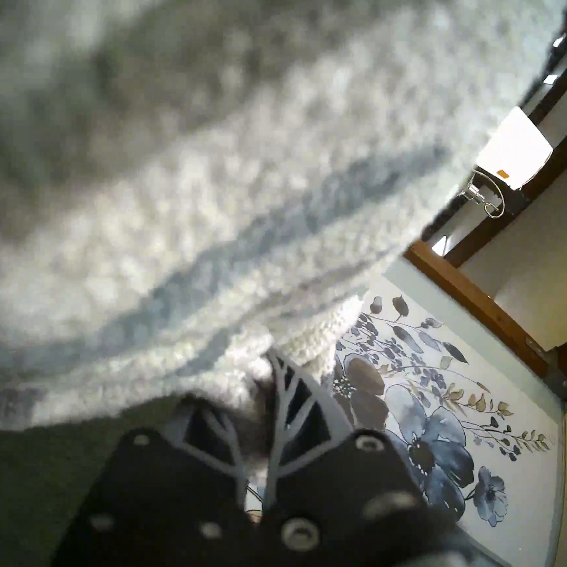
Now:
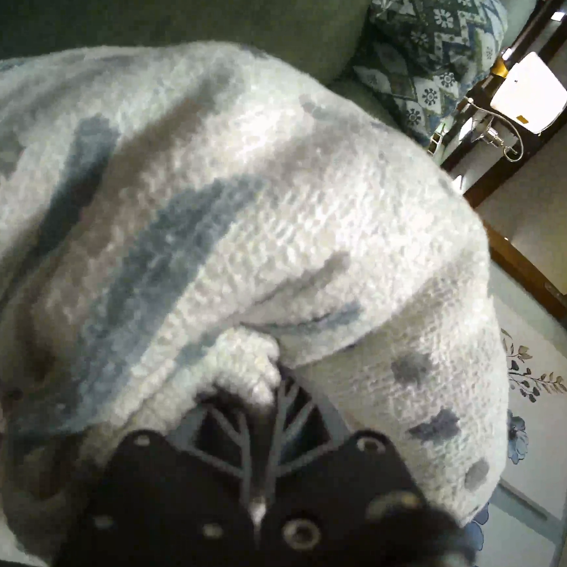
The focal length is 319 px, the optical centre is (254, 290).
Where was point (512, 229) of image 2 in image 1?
[494, 288]
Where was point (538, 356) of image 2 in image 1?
[519, 414]
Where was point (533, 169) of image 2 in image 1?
[517, 229]
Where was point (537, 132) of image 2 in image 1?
[518, 187]
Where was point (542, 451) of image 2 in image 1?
[523, 513]
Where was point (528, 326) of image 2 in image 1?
[508, 382]
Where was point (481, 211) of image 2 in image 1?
[463, 270]
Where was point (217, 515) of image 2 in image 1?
on the gripper
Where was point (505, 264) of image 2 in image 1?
[485, 319]
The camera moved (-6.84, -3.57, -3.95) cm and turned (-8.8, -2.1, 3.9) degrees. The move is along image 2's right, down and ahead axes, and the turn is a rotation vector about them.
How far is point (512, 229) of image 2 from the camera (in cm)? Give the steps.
Match in image 1: (494, 288)
Lens distortion: too large to triangulate
Depth by eye ≈ 319.7 cm
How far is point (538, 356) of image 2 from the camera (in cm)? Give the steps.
Match in image 1: (519, 414)
Lens distortion: too large to triangulate
Depth by eye ≈ 130.0 cm
